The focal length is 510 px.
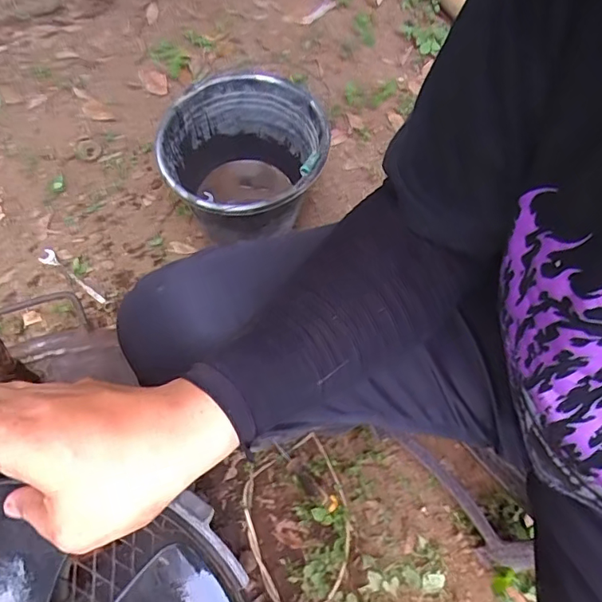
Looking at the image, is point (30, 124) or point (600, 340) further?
point (30, 124)

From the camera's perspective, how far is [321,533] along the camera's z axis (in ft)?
2.550

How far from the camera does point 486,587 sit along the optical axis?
0.764 m

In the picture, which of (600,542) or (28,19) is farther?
(28,19)

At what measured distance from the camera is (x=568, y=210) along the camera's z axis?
26.3 cm

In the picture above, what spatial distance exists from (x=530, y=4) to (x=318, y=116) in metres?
0.565

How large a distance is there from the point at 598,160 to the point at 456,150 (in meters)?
0.082

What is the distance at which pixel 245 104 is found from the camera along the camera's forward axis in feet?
2.840

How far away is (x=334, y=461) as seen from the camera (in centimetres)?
81.5

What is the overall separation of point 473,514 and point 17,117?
1.085 meters

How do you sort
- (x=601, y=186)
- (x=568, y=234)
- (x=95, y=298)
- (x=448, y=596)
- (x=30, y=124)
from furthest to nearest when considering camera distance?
(x=30, y=124) > (x=95, y=298) > (x=448, y=596) > (x=568, y=234) > (x=601, y=186)

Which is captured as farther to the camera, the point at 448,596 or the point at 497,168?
the point at 448,596

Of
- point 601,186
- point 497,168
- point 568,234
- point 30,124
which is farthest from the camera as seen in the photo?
point 30,124

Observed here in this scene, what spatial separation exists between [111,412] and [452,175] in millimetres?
237

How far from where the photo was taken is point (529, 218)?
29.6 centimetres

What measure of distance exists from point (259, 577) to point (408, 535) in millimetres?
235

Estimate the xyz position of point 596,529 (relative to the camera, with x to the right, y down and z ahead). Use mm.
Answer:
(234, 182, 418)

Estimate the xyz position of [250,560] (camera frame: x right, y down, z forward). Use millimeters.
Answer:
(-75, 386, 756)

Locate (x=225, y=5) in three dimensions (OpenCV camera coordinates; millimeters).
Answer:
(-155, -601, 1042)

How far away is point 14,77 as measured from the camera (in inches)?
40.83

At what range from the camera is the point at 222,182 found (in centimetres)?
96.4

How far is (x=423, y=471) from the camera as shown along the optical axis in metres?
0.830

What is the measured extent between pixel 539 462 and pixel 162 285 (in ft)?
1.044
